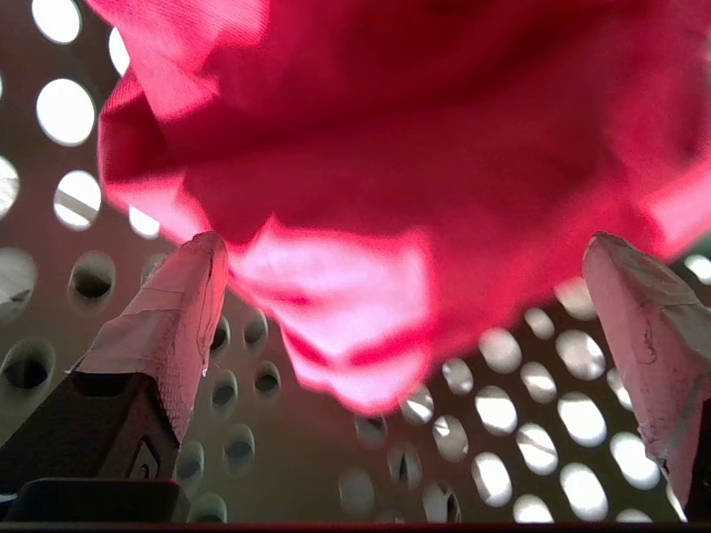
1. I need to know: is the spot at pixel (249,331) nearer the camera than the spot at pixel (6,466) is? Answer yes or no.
no
